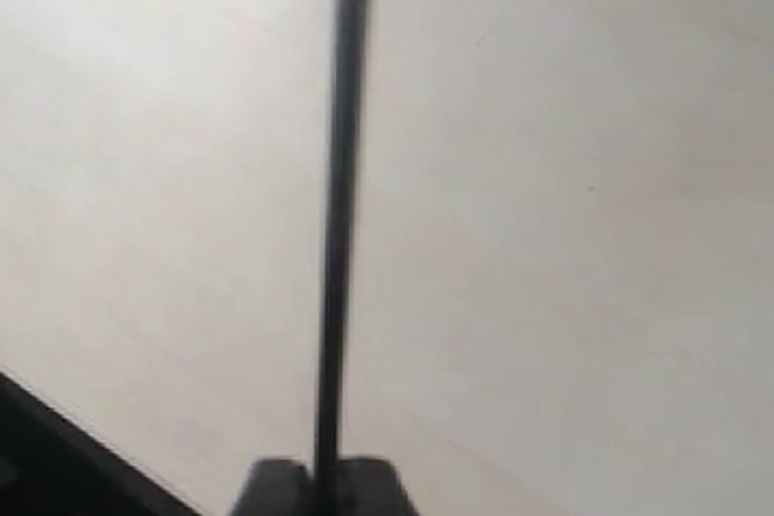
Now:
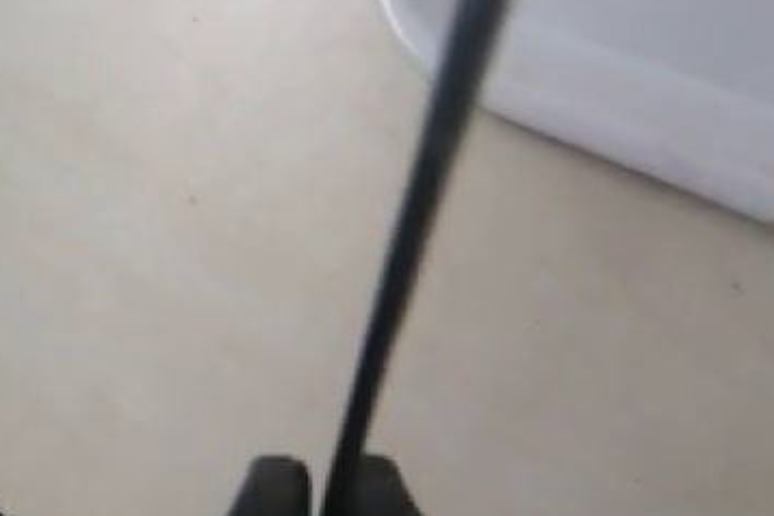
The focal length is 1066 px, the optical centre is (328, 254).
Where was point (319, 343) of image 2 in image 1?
[262, 99]
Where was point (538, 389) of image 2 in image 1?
[487, 107]
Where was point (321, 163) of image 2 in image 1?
out of view
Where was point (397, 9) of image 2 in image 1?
out of view
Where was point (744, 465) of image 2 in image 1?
[702, 148]
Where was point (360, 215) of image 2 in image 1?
out of view
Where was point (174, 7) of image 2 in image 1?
out of view
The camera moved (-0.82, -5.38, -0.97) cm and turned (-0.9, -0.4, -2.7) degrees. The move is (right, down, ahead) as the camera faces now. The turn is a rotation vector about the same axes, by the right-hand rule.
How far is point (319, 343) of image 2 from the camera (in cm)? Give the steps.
In image 1: (262, 99)
Lens distortion: small
With the camera's turn undone = (262, 99) rotated by (0.9, 0.4, 2.7) degrees = (277, 79)
Shift in y = 79 - 343 = -264 px
Pixels from centre = 79 - 254 = -175 px
Depth = (focal length × move down - pixels from centre × move ahead) / shift = (1066 × (-5.38) - (-175) × (-0.97)) / (-264) = (-5735.08 - 169.75) / (-264) = -5904.83 / (-264) = 22.4 cm
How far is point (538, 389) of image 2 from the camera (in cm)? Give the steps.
In image 1: (487, 107)
Lens distortion: small
With the camera's turn undone = (487, 107) rotated by (0.9, 0.4, 2.7) degrees = (502, 98)
Shift in y = 98 - 389 = -291 px
Pixels from centre = 98 - 254 = -156 px
Depth = (focal length × move down - pixels from centre × move ahead) / shift = (1066 × (-5.38) - (-156) × (-0.97)) / (-291) = (-5735.08 - 151.32) / (-291) = -5886.4 / (-291) = 20.2 cm
